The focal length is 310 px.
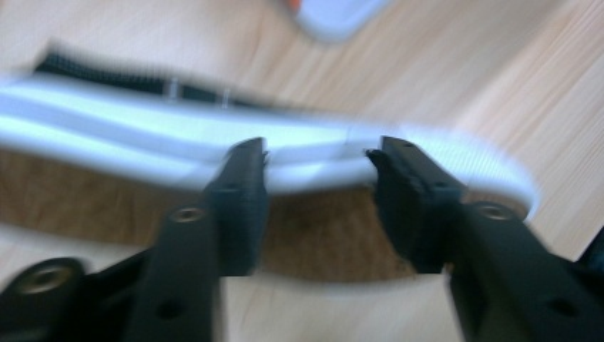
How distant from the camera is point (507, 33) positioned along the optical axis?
0.222 metres

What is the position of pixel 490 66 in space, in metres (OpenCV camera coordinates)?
(0.133, -0.074, 0.216)

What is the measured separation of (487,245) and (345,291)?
0.133 m

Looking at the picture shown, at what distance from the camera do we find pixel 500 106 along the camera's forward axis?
8.42 inches

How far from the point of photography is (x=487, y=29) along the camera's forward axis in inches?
8.62

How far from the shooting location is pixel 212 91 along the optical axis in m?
0.182

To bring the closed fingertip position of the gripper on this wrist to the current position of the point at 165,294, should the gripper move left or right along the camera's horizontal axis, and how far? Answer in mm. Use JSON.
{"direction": "left", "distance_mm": 28}

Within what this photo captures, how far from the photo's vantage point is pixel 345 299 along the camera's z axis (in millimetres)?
183

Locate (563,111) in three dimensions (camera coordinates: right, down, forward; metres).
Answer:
(0.190, -0.043, 0.223)

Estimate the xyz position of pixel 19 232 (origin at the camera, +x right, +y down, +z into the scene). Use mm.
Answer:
(-144, 31, 156)

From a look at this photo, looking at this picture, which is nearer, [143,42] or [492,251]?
[492,251]

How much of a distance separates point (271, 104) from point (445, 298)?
0.162m

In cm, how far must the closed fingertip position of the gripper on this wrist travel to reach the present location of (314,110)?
9.0

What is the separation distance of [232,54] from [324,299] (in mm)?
156

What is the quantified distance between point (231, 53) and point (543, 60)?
0.223 meters

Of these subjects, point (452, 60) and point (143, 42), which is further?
point (452, 60)

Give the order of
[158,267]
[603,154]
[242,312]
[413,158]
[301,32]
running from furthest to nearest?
[603,154] > [301,32] > [242,312] > [413,158] > [158,267]

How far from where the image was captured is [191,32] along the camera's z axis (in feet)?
0.602

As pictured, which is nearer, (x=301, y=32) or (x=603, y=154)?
(x=301, y=32)

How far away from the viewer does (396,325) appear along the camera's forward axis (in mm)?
187

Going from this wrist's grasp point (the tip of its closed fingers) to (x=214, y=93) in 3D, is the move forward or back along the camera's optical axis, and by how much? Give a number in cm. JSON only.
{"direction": "forward", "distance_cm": 7.5}

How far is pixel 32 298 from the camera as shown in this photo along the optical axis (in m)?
0.054

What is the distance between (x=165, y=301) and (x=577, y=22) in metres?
0.324

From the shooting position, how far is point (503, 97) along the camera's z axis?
21.5 cm

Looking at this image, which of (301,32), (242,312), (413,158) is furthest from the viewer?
(301,32)

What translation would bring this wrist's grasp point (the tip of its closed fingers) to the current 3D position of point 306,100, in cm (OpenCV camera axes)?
(-0.2, -3.9, 8.4)

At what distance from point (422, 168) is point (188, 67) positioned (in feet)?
0.492
